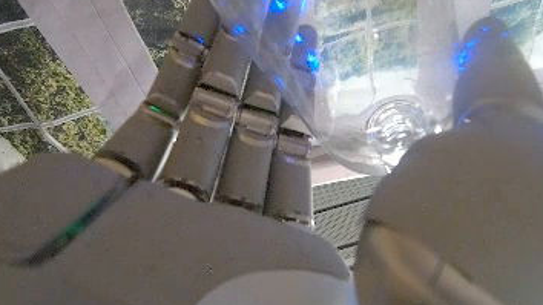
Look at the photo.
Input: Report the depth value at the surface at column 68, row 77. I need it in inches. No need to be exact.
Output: The depth is 27 in.
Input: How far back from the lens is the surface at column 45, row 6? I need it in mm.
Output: It's roughly 586 mm from the lens.
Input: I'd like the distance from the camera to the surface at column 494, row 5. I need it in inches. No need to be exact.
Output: Its depth is about 27 in.
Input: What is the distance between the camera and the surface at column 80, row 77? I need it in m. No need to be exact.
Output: I'd say 0.69 m.
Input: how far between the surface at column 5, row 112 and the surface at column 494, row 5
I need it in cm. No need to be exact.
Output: That's roughly 103 cm.
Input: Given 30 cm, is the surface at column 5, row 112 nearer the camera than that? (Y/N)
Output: N
